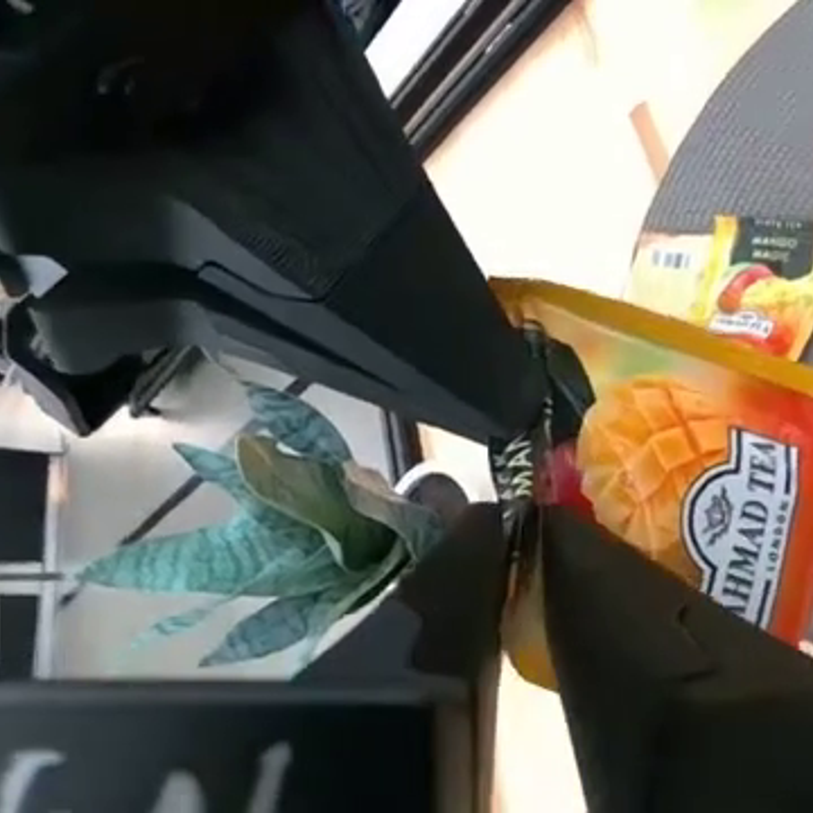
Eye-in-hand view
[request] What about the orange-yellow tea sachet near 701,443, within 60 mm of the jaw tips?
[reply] Yes.
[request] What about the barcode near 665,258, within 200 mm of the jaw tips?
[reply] No.
